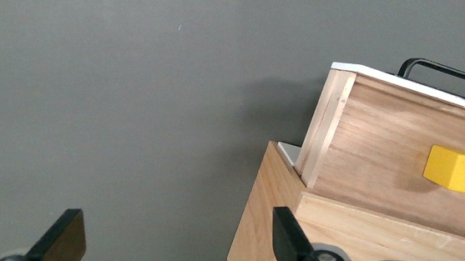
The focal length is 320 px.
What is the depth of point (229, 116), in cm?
57.7
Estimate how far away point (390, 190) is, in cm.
45.3
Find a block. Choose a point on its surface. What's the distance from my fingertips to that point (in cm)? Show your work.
Where the fingertips would meet: at (180, 229), depth ≈ 16.4 cm
Block: at (445, 165), depth ≈ 41.1 cm
Ahead = object depth − fingertip depth = 41.1 − 16.4 = 24.7 cm
Right of the fingertips ≈ 32.5 cm
Down from the fingertips ≈ 1.3 cm
Distance = √(ahead² + right² + down²) = √(24.7² + 32.5² + 1.3²) = 40.8 cm
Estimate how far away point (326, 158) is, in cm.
44.8
